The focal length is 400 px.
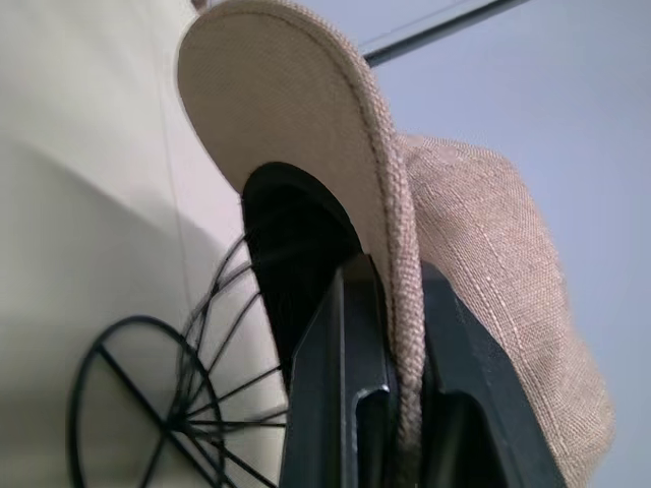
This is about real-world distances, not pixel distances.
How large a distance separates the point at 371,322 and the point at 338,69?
0.157 feet

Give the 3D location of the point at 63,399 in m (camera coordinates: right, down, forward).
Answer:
(-0.110, 0.067, 0.170)

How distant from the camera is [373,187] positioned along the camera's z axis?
2.75 inches

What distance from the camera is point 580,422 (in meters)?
0.097

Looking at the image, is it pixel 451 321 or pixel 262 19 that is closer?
pixel 451 321

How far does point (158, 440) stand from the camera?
8.17 inches

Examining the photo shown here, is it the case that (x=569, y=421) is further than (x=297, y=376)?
Yes

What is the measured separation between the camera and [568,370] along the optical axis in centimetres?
9.9

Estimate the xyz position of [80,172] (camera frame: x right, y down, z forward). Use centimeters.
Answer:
(-14.7, -4.4, 24.4)

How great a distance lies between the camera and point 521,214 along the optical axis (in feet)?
0.388

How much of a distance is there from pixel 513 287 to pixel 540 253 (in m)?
0.019

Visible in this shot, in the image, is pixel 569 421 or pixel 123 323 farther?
pixel 123 323

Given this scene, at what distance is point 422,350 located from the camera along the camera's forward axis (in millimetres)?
61

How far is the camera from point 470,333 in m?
0.064

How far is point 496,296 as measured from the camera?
97mm

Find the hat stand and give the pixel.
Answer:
[172,397]

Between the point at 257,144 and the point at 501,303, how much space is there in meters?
0.086

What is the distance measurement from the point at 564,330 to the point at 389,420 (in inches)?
2.72
